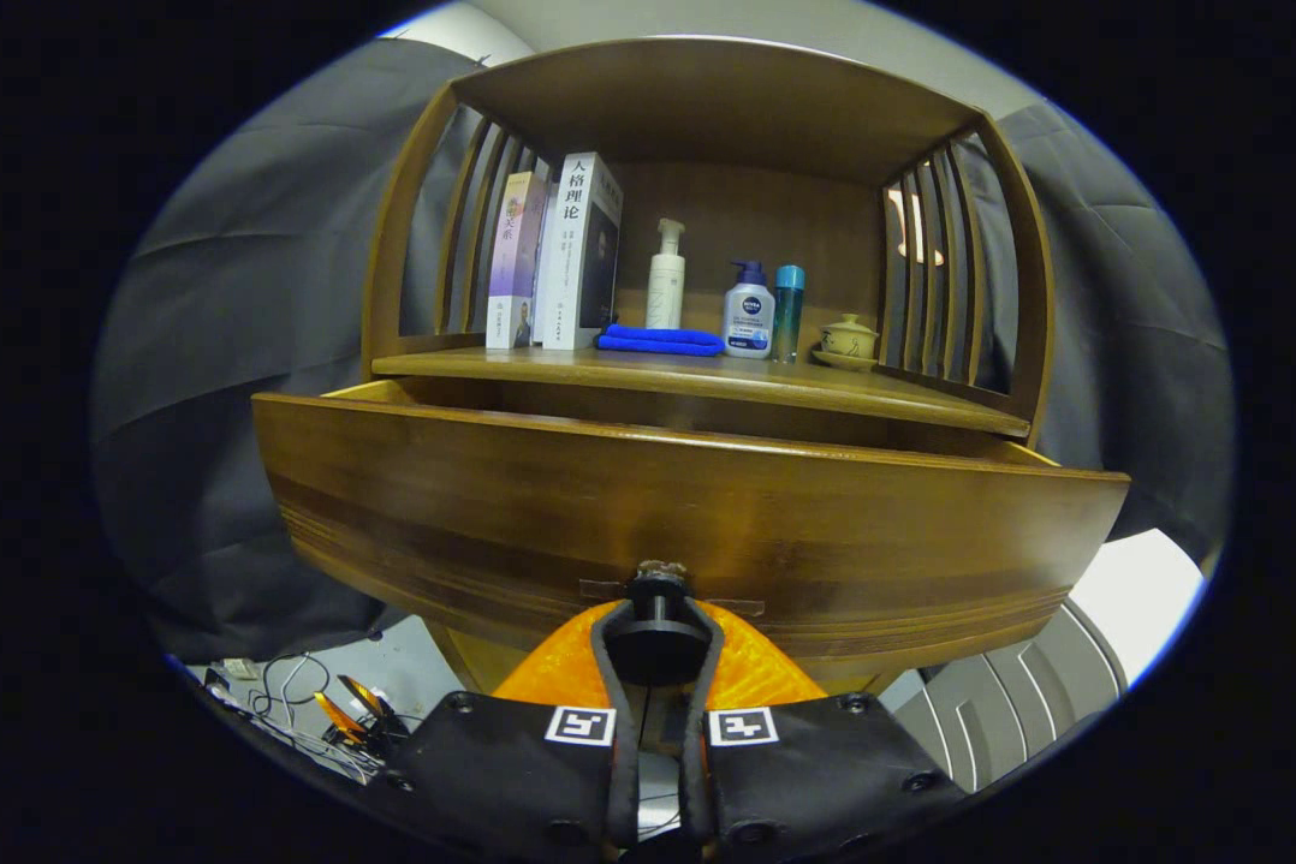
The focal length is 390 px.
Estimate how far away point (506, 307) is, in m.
0.369
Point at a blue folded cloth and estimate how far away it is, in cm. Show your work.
Pixel: (660, 341)
Edges: (599, 336), (724, 345)
Span in the image = √((724 − 599)² + (345 − 336)²) = 125 px
Actual span ≈ 13.8 cm
Distance from the camera = focal length × actual span ÷ span in the image = 390 × 13.8 ÷ 125 = 43.1 cm
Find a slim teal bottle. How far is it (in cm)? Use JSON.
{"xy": [788, 313], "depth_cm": 44.8}
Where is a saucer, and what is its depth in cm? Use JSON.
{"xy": [842, 361], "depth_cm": 46.2}
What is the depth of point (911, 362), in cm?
43.3
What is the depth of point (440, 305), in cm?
34.7
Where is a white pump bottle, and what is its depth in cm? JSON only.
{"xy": [666, 276], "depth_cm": 43.9}
